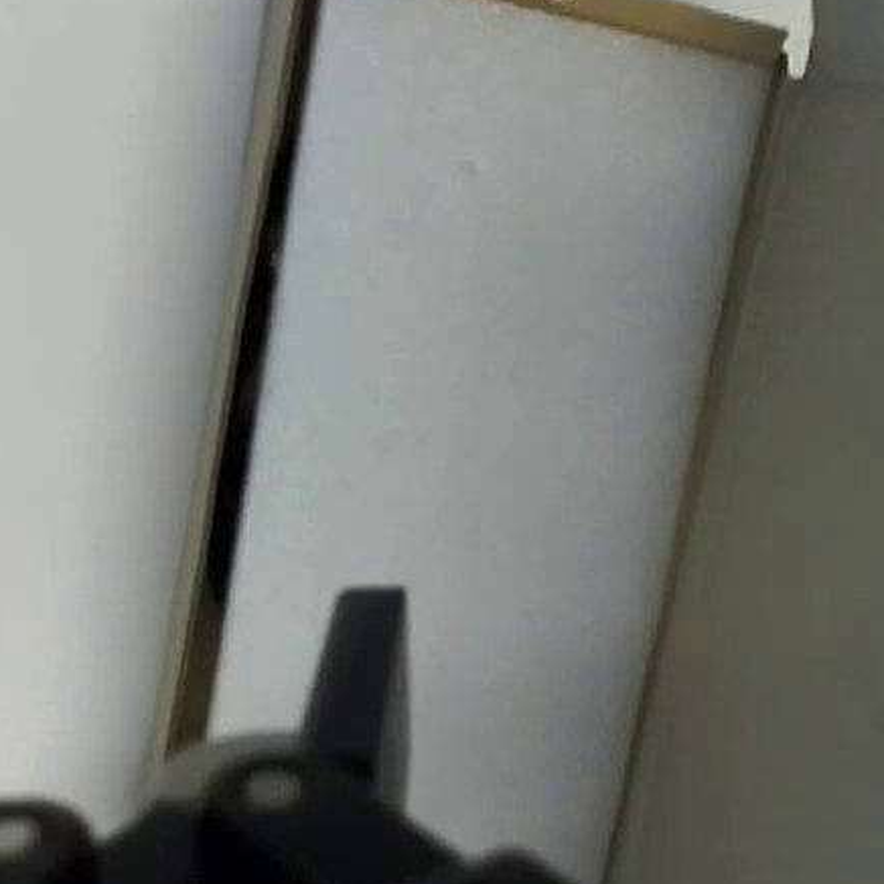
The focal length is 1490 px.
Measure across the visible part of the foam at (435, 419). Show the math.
Real span ≈ 12.0 cm
Edge pixels: (261, 382), (684, 472)
Span in pixels = √((684 - 261)² + (472 - 382)²) = 432 px
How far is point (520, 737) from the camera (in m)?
0.419
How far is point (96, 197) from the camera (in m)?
0.371
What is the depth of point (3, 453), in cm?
37.9
